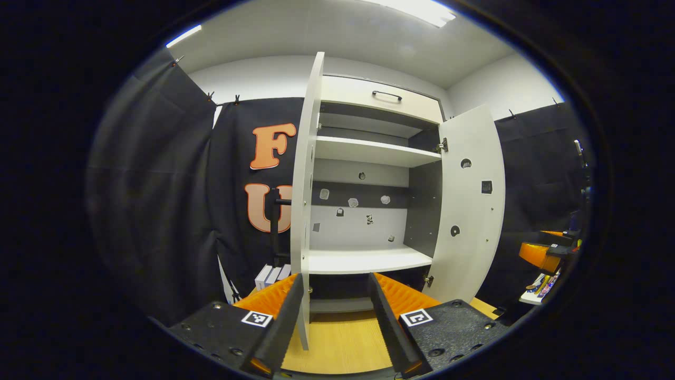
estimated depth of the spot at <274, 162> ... 36 in.
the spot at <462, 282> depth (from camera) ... 13 in.
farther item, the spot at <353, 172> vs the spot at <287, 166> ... The spot at <287, 166>.
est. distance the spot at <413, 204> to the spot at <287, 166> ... 28 in.
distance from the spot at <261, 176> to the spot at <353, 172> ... 21 in.
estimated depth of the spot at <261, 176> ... 36 in.
